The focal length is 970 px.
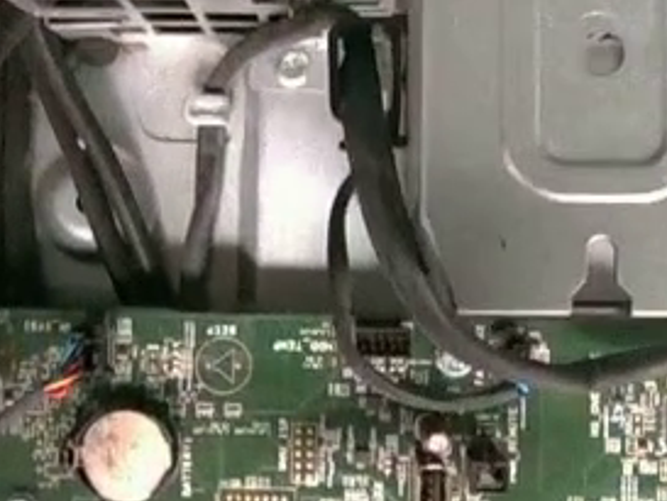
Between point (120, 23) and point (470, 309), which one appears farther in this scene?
point (120, 23)

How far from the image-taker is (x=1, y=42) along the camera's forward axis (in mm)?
195

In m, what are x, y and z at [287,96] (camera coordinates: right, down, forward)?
(-0.011, -0.036, 0.227)

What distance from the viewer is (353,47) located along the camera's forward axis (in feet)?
0.501

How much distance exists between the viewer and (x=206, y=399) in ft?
0.706

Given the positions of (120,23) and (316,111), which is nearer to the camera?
(120,23)

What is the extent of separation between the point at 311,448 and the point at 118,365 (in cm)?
4.6

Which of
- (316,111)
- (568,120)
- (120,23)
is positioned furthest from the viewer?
(316,111)

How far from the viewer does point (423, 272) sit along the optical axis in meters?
0.146

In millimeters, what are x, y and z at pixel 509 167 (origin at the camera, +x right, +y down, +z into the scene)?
(24, -11, 132)

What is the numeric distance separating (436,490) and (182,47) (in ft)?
0.374

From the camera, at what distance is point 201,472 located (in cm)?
21.6

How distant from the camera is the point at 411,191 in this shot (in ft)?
0.463

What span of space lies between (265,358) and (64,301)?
0.053 meters

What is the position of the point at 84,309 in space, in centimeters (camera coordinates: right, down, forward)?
(-5.5, 1.3, 21.5)

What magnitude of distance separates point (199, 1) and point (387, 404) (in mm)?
95

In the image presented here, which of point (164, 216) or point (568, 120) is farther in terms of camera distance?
point (164, 216)

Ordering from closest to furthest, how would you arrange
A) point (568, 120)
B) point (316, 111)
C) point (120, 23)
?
point (568, 120) → point (120, 23) → point (316, 111)

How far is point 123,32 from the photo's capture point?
21.4cm

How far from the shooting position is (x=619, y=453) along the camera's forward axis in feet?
0.714

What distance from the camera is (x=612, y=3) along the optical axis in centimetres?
13.1

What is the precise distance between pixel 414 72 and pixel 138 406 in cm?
10.8

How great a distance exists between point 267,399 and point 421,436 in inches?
1.34
